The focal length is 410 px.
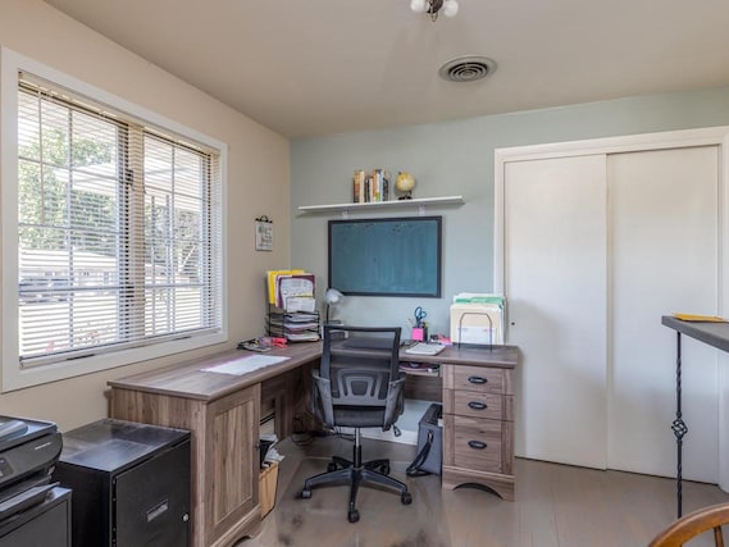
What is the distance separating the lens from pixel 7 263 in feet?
5.22

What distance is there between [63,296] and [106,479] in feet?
2.88

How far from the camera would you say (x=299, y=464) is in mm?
2848

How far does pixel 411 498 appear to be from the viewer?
2423 mm

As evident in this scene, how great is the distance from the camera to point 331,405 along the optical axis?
2382 millimetres

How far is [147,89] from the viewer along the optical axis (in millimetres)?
2223

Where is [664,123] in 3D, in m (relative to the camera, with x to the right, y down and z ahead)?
(1.93, -0.97, 2.73)

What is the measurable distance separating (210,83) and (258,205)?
93 centimetres

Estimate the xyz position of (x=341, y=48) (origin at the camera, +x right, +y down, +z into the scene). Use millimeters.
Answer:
(-120, -1157, 2119)

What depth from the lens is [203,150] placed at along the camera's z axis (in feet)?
8.73

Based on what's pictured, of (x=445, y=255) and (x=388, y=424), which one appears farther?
(x=445, y=255)

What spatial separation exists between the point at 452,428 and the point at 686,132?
7.81 feet

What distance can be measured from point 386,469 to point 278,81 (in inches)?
100

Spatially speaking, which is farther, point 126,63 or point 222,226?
point 222,226

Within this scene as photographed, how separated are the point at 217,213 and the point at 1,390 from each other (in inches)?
60.0

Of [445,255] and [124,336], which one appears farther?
[445,255]

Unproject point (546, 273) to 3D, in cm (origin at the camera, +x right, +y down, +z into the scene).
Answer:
(129, 0, 298)

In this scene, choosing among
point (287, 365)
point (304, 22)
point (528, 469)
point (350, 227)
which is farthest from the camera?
point (350, 227)

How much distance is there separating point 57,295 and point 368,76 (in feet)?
6.46

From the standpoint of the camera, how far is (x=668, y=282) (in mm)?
2762

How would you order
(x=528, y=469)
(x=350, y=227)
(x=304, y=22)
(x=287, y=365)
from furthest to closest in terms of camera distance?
(x=350, y=227)
(x=528, y=469)
(x=287, y=365)
(x=304, y=22)

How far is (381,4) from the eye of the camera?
178 centimetres

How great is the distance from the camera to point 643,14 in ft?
6.15
